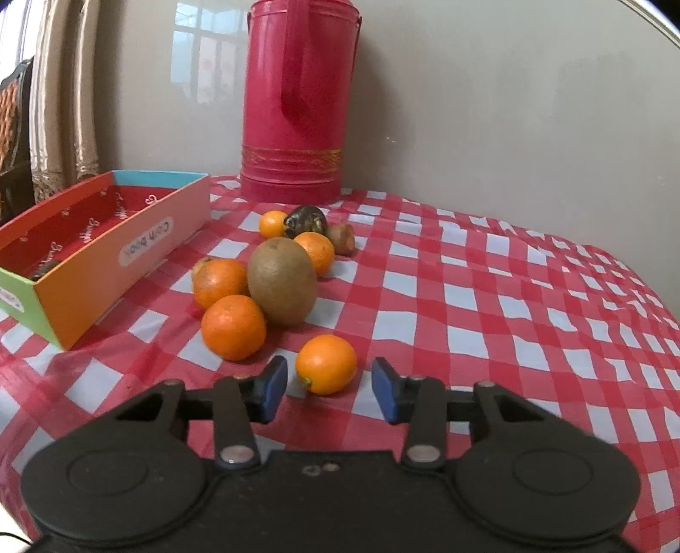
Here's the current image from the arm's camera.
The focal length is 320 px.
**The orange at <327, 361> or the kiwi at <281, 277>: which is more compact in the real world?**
the orange

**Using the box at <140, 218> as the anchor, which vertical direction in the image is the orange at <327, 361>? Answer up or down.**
down

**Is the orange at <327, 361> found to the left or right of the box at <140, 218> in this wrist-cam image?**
right

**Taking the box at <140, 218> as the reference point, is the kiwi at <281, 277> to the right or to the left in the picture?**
right

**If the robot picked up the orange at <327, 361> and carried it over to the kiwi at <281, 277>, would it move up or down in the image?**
up

